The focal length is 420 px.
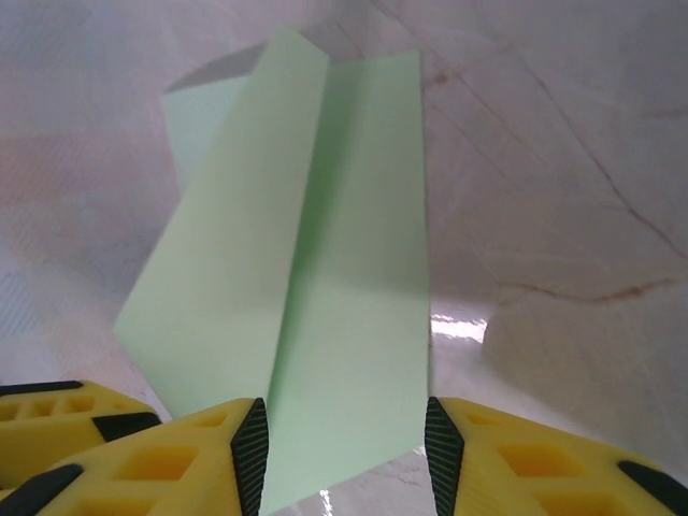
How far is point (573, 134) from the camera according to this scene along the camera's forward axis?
74 millimetres

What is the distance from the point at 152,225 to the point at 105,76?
0.058m

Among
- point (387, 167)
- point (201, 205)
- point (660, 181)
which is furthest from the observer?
point (201, 205)

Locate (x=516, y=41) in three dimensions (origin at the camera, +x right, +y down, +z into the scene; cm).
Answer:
(3.2, -3.9, 7.4)

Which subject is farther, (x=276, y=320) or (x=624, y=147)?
(x=276, y=320)

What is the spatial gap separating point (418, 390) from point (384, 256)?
39mm

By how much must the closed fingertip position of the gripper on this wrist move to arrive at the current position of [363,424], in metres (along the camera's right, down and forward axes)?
(0.006, 0.017, 0.042)

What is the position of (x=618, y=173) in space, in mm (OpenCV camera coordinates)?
(48, -15, 72)

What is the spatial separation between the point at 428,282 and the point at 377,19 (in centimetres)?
5.9

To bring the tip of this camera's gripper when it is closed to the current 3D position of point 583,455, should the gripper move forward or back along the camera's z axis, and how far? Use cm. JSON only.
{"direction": "back", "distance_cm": 2.9}

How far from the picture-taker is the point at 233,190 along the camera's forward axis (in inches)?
5.29

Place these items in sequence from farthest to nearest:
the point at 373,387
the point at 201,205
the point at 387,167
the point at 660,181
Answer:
the point at 201,205 → the point at 373,387 → the point at 387,167 → the point at 660,181

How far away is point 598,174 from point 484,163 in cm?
2.0

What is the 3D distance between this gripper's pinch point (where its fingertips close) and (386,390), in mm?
33

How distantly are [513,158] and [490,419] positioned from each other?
0.049m

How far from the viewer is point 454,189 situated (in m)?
0.091

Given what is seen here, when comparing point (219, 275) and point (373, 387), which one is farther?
point (219, 275)

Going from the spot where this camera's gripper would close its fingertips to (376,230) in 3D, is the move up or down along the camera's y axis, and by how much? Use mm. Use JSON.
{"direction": "up", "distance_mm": 42}

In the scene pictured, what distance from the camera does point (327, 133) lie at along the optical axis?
0.106 m

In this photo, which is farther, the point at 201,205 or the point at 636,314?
the point at 201,205

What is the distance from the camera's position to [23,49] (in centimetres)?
19.2

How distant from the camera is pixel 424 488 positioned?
0.127m

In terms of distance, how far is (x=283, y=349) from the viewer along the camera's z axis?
14.7cm

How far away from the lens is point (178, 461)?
0.230 ft

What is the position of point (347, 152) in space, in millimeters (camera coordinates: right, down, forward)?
(2, -26, 104)

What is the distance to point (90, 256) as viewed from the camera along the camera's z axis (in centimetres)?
22.4

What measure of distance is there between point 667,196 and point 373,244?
0.060 meters
